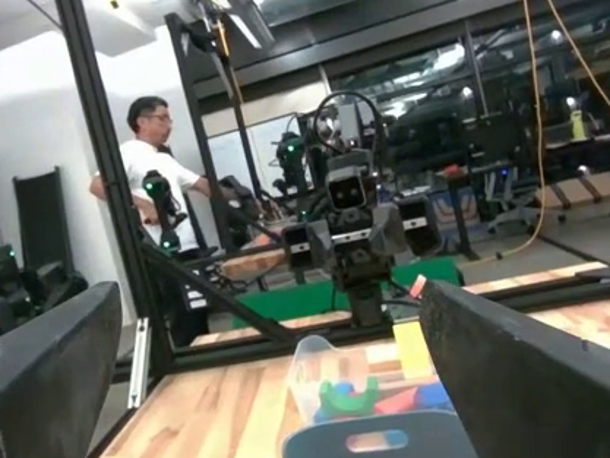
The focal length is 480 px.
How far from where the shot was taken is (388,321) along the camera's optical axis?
76.4cm

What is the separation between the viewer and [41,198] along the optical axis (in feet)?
13.309

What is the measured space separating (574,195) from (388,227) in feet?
14.384

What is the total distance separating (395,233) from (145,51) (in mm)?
3843

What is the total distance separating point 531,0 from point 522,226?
1.896 m

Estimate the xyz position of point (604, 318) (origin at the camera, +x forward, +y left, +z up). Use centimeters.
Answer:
(68.3, -38.8, -11.7)

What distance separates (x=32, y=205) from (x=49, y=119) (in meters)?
0.808

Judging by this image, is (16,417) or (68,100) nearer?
(16,417)

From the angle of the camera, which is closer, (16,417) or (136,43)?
(16,417)

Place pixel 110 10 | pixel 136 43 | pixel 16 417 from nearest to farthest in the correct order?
pixel 16 417 < pixel 110 10 < pixel 136 43

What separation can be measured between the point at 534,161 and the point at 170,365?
421.2 cm

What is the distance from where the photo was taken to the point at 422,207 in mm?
596

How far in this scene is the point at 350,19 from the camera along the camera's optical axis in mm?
4270

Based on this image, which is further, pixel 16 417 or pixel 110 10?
pixel 110 10

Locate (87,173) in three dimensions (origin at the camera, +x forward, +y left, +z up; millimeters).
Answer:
(4124, 1992, 510)

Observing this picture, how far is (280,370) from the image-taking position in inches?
28.78

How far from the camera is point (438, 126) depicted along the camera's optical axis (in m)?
4.331

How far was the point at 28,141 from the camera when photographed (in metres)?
4.109

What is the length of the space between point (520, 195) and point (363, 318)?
404.3cm

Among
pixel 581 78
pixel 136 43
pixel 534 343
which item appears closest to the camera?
pixel 534 343

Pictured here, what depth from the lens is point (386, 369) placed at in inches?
22.85

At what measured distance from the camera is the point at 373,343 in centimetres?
76.8

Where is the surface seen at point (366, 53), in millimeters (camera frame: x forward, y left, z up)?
(4329, -530, 1561)
